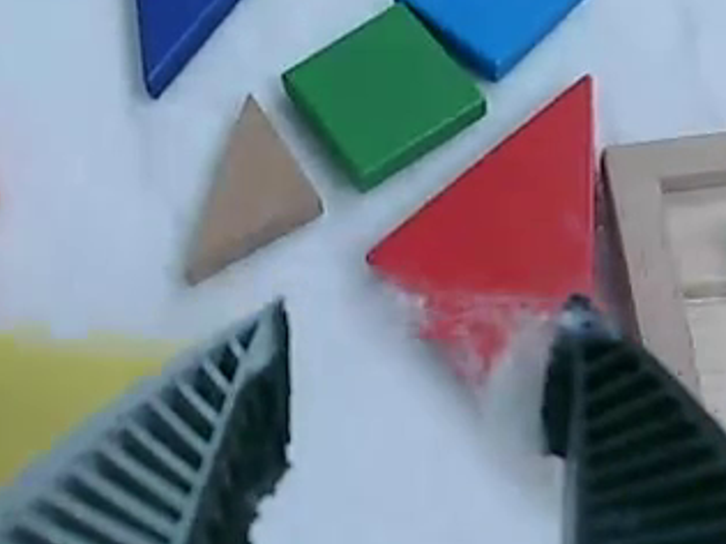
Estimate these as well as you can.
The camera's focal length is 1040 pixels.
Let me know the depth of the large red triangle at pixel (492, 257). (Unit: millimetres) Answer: About 216 mm from the camera.
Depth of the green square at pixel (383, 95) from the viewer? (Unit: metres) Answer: It's 0.23 m away.
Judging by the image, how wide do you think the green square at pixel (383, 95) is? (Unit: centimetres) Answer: My estimate is 3 cm.
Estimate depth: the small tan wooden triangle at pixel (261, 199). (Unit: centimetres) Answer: It's 22 cm away.
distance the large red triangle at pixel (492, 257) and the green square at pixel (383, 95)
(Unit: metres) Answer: I get 0.04 m.
